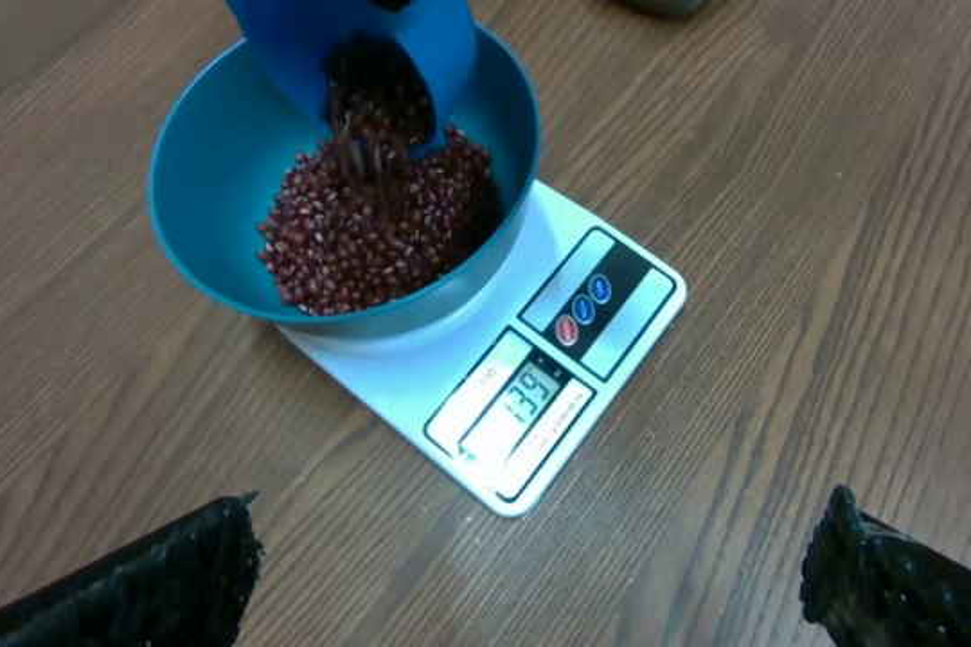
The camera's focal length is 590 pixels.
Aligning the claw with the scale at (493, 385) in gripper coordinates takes 2.3 cm left and 7.8 cm down.
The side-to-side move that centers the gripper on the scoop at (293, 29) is 9.5 cm left.
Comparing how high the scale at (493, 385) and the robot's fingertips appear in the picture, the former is higher.
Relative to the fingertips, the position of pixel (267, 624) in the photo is lower.
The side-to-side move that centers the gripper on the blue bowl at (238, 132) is 14.8 cm left.
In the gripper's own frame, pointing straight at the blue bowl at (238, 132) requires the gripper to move up.
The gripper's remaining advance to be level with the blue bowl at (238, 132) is 22.4 cm.
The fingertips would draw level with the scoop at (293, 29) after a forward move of 18.0 cm.
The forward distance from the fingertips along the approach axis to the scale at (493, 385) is 17.1 cm.
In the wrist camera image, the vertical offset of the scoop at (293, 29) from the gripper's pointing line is 7.6 cm up.
